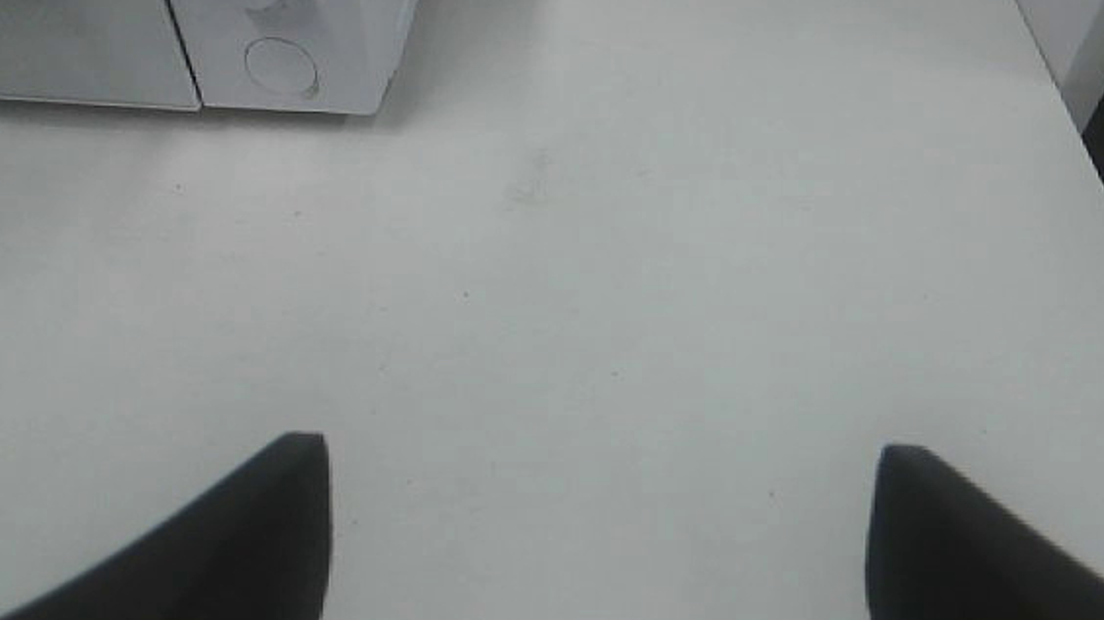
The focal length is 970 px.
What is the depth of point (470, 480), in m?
0.39
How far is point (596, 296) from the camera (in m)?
0.46
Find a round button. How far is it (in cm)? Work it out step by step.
Location: (282, 69)
Endpoints: (247, 66), (316, 66)
Apparent size = 316 - 247 = 69 px
Actual size ≈ 3.5 cm
Depth = focal length × actual size / apparent size = 970 × 3.5 / 69 = 49.2 cm
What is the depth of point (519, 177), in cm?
51.7
